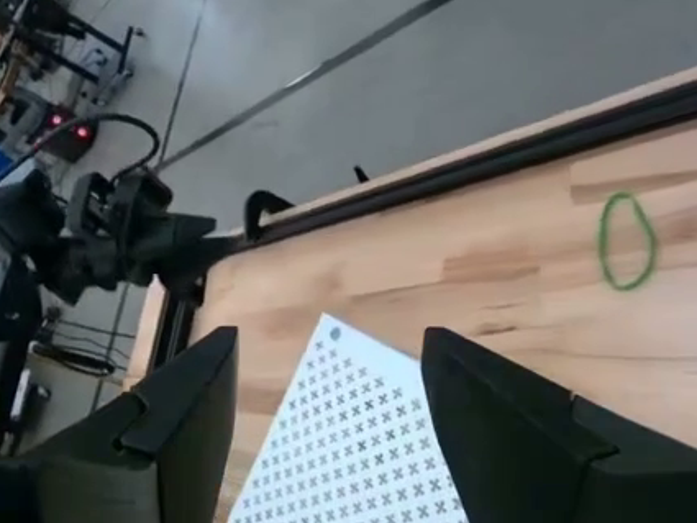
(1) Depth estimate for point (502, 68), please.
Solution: 1.76 m
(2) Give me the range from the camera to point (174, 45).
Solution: 4.18 m
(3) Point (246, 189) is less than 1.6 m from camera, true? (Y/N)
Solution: N
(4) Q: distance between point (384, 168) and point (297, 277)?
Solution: 1.36 m
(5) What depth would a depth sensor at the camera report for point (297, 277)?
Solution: 0.66 m
